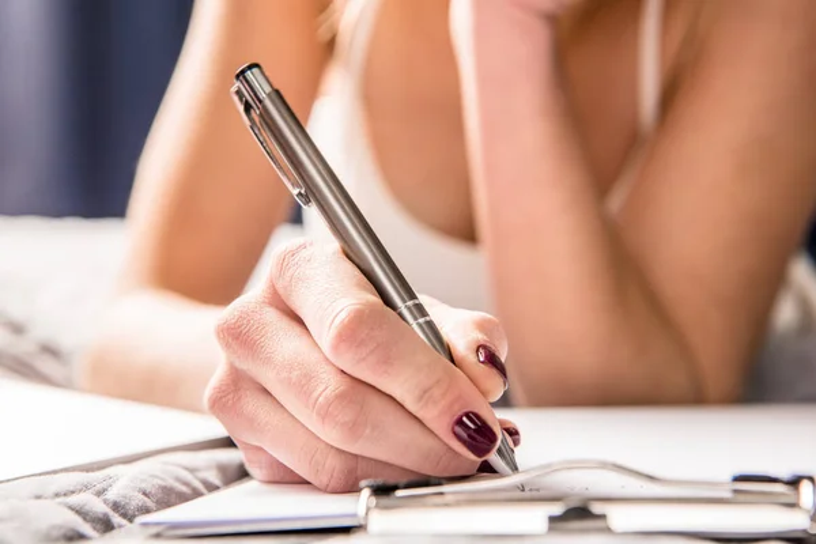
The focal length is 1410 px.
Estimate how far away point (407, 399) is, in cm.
35.9
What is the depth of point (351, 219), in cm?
38.1
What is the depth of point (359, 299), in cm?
36.5
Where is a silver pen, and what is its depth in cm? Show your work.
Location: (337, 210)
Endpoints: (240, 71), (517, 471)
Apparent size = √((517 - 240)² + (471 - 71)²) = 487 px
Real size ≈ 13.2 cm
Depth = focal length × real size / apparent size = 1410 × 13.2 / 487 = 38.2 cm
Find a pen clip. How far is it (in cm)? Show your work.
Location: (269, 146)
Endpoints: (233, 86), (306, 206)
Apparent size = √((306 - 233)² + (206 - 86)²) = 140 px
Real size ≈ 3.9 cm
Depth = focal length × real size / apparent size = 1410 × 3.9 / 140 = 39.3 cm
